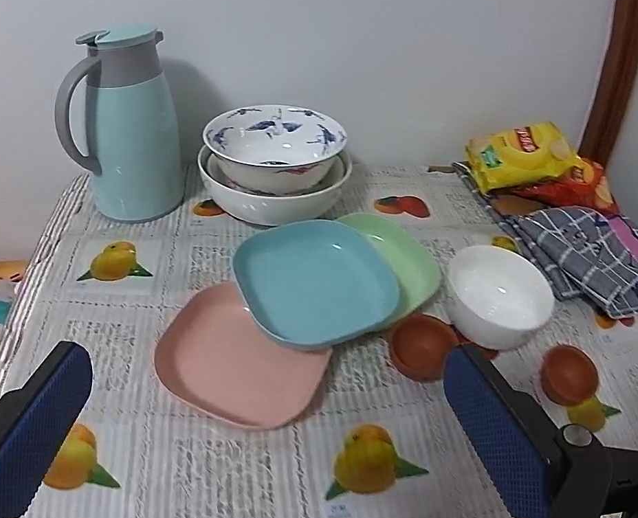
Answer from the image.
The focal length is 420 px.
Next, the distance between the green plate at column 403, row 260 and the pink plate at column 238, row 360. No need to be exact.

22 cm.

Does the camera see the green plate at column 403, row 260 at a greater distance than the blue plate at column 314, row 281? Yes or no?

Yes.

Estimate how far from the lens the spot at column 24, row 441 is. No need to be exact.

7 cm.

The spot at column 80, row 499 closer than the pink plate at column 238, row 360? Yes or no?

Yes.

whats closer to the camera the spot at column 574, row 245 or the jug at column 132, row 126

The jug at column 132, row 126.

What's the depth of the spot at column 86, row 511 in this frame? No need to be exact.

24 cm.

